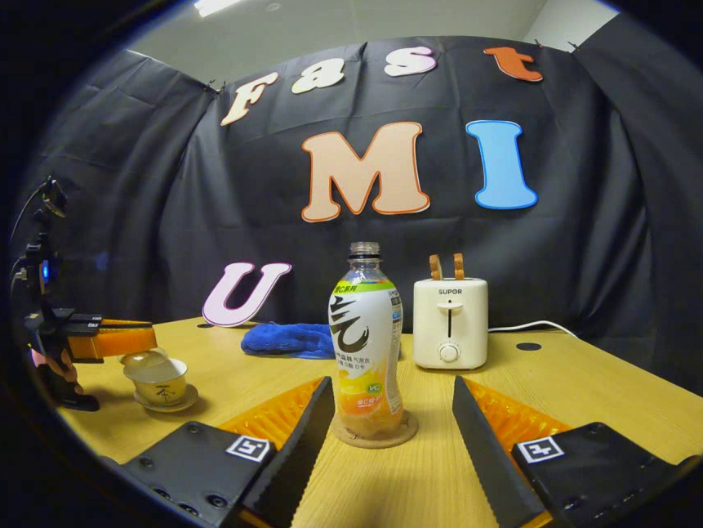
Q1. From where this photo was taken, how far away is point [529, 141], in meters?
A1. 0.527 m

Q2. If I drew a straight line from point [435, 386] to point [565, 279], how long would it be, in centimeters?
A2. 46.8 cm

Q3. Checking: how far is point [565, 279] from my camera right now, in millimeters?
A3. 491 mm

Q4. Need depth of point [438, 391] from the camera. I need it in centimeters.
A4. 31.4 cm

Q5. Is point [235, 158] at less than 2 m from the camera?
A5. yep

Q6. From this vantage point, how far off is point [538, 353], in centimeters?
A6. 38.4 cm

